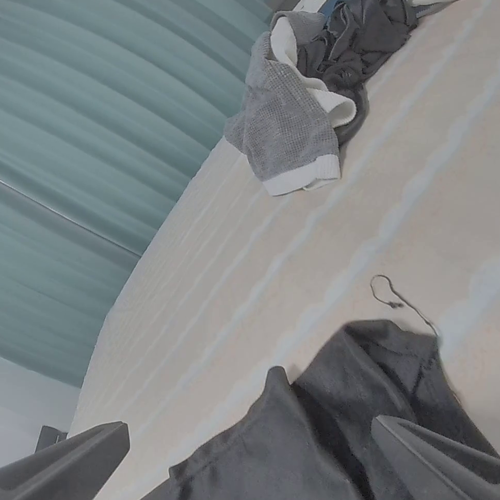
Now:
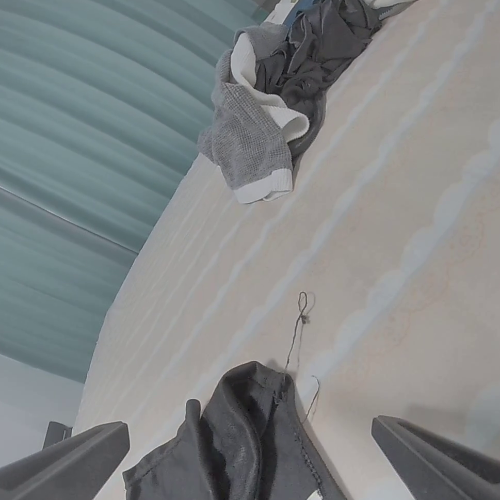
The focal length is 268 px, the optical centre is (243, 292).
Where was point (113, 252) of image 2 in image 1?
[115, 254]
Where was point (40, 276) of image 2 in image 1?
[39, 276]
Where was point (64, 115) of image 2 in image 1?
[71, 111]
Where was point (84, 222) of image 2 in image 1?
[87, 222]
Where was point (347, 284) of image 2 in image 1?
[438, 272]
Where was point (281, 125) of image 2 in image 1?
[327, 109]
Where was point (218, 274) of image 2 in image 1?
[250, 269]
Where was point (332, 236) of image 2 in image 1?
[407, 221]
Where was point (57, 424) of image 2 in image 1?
[50, 428]
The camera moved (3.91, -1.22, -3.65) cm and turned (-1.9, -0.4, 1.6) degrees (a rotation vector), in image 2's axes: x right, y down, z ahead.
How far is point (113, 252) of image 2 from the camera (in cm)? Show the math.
Same point in image 1: (115, 254)
Lens distortion: too large to triangulate
Estimated depth ≈ 166.1 cm
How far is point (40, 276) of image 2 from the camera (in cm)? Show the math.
Same point in image 1: (39, 276)
Lens distortion: too large to triangulate
Estimated depth ≈ 164.7 cm
